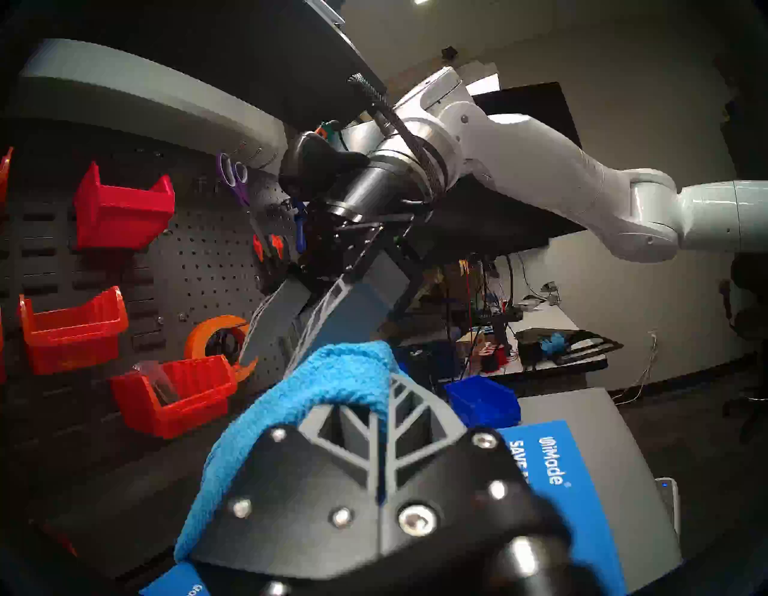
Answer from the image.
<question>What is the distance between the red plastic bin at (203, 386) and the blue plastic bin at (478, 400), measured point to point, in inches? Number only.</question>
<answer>25.7</answer>
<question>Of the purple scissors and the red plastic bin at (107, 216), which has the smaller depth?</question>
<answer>red plastic bin</answer>
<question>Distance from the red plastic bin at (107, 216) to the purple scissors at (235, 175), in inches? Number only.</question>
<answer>10.4</answer>
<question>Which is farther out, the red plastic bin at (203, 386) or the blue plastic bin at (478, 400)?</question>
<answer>blue plastic bin</answer>
